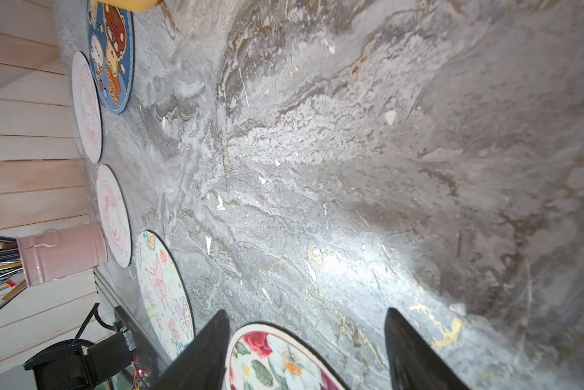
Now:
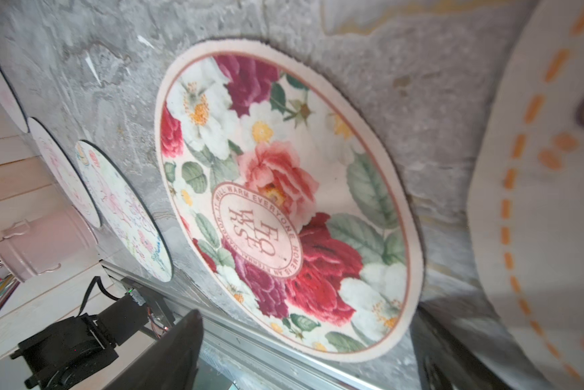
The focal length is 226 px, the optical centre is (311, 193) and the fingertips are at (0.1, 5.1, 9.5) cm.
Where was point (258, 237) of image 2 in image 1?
out of view
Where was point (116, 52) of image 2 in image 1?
[238, 268]
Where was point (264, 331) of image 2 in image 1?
out of view
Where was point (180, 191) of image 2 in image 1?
[242, 363]
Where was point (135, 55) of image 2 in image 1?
[254, 288]
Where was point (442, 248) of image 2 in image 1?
out of view
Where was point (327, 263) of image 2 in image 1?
out of view
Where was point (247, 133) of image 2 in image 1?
out of view
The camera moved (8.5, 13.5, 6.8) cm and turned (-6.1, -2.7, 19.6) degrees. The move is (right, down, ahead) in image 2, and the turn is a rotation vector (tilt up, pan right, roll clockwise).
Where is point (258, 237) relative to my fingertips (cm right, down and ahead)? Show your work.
Same point in image 1: out of view, so can't triangulate
Estimated depth: about 13.6 cm
Right of the camera = (x - centre x) * depth / focal length = (258 - 311) * 13.6 / 226 = -3.2 cm
Down from the camera = (y - centre y) * depth / focal length = (237 - 193) * 13.6 / 226 = 2.6 cm
Offset = (right, down, depth) - fingertips = (-3.2, 2.6, 13.6) - (0.1, 5.1, 9.5) = (-3.3, -2.5, 4.1) cm
Between the fingers? no
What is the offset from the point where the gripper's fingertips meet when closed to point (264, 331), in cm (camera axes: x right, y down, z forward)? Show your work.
Same point in image 1: out of view, so can't triangulate
Estimated depth: about 18.9 cm
Right of the camera: about -3.9 cm
Down from the camera: about 10.8 cm
Offset = (right, down, depth) - fingertips = (-3.9, 10.8, 18.9) - (0.1, 5.1, 9.5) = (-4.0, 5.7, 9.4) cm
Between the fingers? no
